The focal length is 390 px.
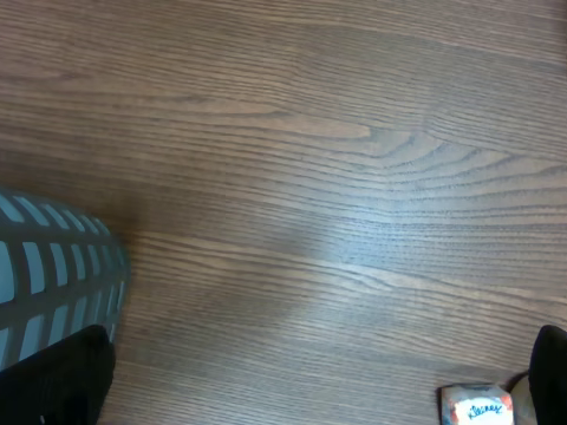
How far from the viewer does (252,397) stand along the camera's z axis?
0.329m

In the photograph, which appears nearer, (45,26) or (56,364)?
(56,364)

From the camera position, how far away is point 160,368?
331 millimetres

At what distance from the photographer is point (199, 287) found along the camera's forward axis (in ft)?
1.095

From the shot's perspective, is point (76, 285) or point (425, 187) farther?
point (425, 187)

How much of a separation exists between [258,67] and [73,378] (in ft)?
1.019

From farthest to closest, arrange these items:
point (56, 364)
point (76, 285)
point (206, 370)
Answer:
point (206, 370), point (76, 285), point (56, 364)

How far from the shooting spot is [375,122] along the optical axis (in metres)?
0.339

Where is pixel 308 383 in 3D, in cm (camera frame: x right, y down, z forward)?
(2.2, 14.7, 32.9)

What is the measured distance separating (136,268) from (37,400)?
0.919ft

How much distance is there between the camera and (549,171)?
1.103 ft

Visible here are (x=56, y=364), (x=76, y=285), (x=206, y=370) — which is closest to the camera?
(x=56, y=364)

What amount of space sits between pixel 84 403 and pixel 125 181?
0.280 metres

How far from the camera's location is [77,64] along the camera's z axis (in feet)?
1.127

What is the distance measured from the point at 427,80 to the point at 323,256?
18.5 cm

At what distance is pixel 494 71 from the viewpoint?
1.119ft

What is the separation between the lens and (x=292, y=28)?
34.4 centimetres

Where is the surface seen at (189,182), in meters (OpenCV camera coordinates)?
(-0.081, -0.026, 0.338)

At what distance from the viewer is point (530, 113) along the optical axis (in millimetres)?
339

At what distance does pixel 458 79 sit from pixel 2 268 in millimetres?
358

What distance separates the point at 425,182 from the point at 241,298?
0.192 m

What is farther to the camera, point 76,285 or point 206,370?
point 206,370

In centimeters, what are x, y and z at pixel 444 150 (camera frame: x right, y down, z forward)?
(14.5, -5.6, 33.8)
